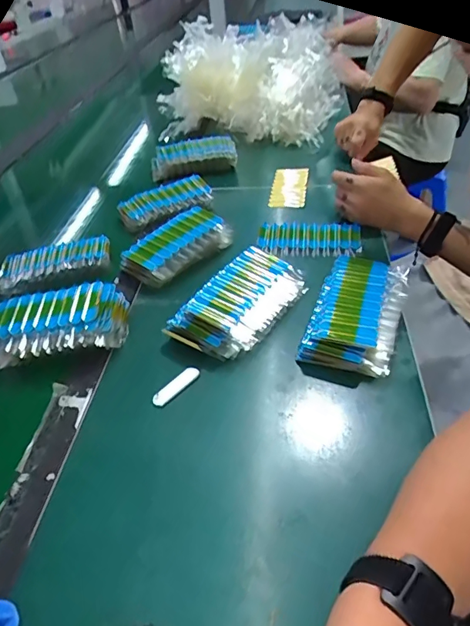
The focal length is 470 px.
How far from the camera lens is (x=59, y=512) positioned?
410 millimetres

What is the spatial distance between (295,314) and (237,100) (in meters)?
0.64

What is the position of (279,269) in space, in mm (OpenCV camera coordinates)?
(58, -56, 602)

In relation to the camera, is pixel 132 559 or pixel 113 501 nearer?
pixel 132 559

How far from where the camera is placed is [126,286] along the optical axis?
26.46 inches

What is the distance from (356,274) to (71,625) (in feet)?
1.51

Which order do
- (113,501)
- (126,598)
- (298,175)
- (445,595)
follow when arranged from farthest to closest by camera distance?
1. (298,175)
2. (113,501)
3. (126,598)
4. (445,595)

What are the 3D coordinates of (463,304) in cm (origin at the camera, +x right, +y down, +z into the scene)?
(41.9, -1.6, 85.5)

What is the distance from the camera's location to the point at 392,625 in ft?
0.81

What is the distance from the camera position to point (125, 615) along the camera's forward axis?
0.34 m

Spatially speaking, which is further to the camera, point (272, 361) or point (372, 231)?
point (372, 231)

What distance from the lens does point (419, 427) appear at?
17.67 inches

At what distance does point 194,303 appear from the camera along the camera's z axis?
1.784ft

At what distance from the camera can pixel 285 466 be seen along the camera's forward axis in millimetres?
417

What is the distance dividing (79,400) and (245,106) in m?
0.75

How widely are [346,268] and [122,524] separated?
0.39 m

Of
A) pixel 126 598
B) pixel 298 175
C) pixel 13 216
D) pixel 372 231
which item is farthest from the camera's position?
pixel 13 216

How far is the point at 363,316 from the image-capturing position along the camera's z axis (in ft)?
1.72

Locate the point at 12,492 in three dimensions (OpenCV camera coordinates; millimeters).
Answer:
(-204, 165, 428)

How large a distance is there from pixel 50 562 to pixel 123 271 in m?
0.40

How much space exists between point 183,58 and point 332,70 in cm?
35.2

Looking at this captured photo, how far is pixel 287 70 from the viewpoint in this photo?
97.2 centimetres

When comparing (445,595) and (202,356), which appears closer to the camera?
(445,595)
